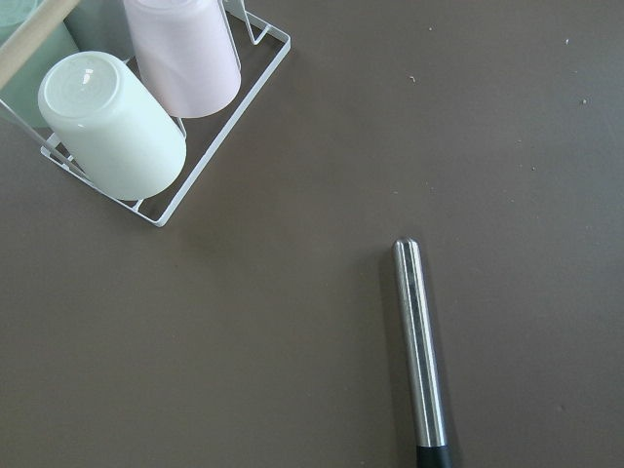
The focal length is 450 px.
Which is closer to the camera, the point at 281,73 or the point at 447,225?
the point at 447,225

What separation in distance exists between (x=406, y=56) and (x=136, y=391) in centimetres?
40.7

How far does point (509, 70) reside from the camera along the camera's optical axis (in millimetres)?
466

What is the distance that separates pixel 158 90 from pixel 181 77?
0.022 meters

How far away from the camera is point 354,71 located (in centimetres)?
45.9

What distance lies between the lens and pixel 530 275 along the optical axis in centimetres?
41.6

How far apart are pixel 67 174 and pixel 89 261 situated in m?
0.088

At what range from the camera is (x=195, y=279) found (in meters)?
0.402

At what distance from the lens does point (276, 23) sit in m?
0.468

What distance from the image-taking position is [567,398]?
391 mm

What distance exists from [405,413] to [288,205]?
20.9cm

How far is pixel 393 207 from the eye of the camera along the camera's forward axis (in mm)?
426

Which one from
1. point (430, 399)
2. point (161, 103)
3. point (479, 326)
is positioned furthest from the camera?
point (479, 326)

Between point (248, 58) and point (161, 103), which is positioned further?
point (248, 58)

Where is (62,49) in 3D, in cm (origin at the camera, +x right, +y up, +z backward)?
(-17.3, 13.0, -31.4)

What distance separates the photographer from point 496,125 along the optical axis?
1.479 ft

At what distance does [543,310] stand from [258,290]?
25.7 cm

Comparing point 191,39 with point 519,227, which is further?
point 519,227

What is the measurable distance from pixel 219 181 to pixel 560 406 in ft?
1.185

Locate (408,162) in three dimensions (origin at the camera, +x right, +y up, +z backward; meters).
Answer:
(0.092, 0.072, -0.438)

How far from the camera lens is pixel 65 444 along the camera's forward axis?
1.203 feet

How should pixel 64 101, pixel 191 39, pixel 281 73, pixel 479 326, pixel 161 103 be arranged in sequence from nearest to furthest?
pixel 64 101 < pixel 191 39 < pixel 161 103 < pixel 479 326 < pixel 281 73

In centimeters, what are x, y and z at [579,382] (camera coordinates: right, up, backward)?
(23.3, -12.8, -39.5)
